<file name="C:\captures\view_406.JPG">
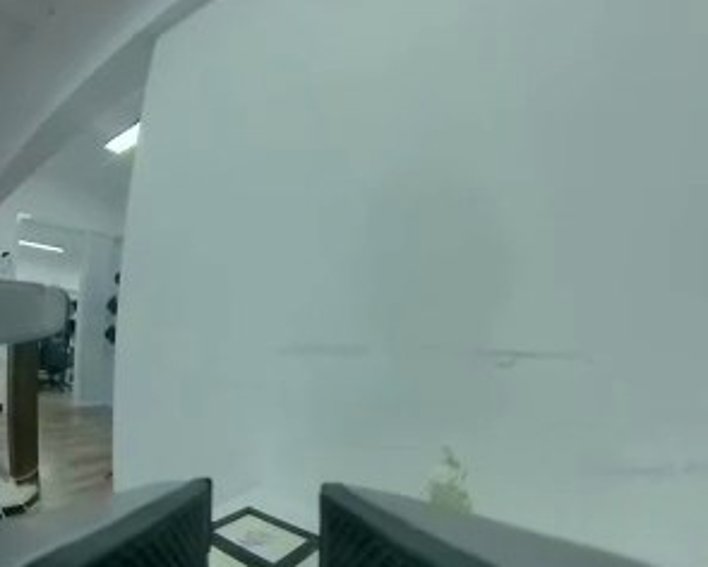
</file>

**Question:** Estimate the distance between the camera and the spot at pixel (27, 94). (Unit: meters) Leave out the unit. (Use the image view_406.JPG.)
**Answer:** 1.61

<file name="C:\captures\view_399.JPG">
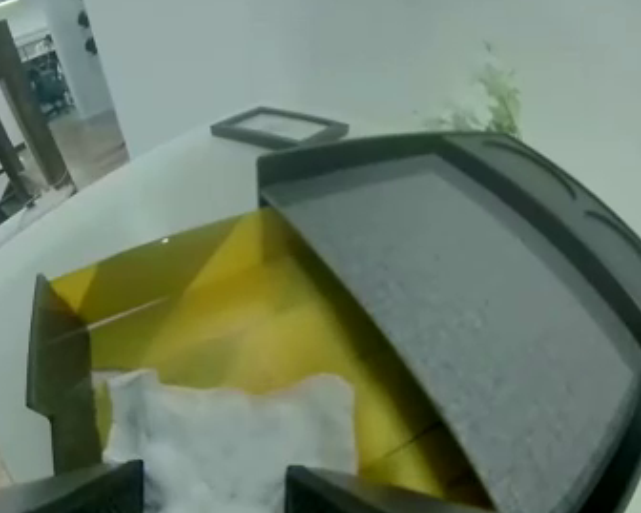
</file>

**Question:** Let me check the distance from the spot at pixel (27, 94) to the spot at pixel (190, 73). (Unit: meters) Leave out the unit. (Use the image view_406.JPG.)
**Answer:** 1.87

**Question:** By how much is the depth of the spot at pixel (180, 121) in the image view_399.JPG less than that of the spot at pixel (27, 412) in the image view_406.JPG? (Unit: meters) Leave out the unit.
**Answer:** 0.65

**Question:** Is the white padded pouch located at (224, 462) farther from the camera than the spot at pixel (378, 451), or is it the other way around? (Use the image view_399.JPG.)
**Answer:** spot at pixel (378, 451)

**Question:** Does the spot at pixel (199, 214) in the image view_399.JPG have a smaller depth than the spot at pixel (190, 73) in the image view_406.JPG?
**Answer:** yes

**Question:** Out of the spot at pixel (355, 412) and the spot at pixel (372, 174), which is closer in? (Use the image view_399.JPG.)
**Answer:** spot at pixel (355, 412)

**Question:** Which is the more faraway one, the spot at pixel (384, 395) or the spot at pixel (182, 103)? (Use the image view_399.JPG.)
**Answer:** spot at pixel (182, 103)

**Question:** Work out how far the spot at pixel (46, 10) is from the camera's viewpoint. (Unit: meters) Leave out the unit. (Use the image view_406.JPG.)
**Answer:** 1.85

